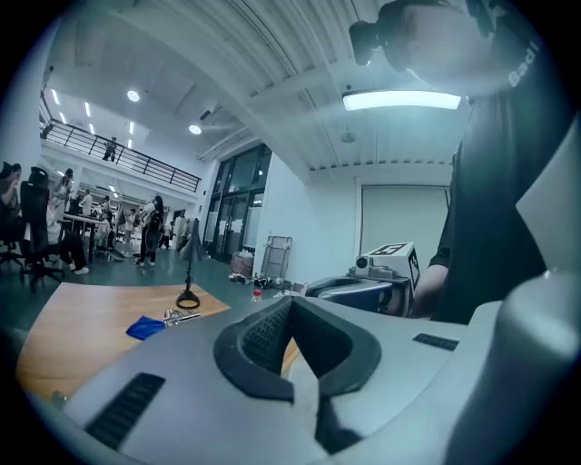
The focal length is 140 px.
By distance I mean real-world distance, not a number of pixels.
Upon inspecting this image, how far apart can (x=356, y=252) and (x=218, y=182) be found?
5.804m

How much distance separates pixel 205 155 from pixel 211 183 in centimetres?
155.1

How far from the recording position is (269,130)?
1636 mm

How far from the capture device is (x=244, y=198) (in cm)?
434.0

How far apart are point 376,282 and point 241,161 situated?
232.10 inches

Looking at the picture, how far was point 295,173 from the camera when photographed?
2.634m

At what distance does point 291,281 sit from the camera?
2731 millimetres

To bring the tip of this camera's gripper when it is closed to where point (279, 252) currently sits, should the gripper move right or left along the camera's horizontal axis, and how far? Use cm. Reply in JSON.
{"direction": "left", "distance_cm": 25.1}

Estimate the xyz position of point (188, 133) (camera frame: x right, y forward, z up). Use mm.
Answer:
(-4022, 3978, 3858)

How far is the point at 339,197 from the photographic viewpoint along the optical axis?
2605mm

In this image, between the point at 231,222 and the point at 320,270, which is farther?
the point at 231,222

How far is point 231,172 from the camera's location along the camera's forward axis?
16.536 ft

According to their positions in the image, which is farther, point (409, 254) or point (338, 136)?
point (338, 136)

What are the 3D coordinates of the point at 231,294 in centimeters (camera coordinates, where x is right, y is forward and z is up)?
(-99.8, 211.8, -110.0)

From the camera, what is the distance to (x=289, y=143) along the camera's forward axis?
2.035 meters

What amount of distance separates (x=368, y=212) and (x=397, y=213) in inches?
21.84

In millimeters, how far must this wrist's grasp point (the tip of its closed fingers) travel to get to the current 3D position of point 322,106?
2038

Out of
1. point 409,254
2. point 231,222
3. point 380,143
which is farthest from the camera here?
point 231,222

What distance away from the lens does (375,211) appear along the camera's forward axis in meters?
2.355

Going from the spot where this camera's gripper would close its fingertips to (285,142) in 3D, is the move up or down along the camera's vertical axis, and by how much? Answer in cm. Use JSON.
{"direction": "up", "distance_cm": 146.1}

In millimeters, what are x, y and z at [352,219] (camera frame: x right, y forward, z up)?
(1169, 2435, 211)

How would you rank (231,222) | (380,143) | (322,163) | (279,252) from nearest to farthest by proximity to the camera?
(380,143), (322,163), (279,252), (231,222)

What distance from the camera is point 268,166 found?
414.9cm

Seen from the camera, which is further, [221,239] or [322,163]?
[221,239]

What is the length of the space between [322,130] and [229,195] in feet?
13.308

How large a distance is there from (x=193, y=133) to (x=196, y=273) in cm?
528.0

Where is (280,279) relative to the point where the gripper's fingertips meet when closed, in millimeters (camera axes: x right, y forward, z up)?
(-213, 2536, -922)
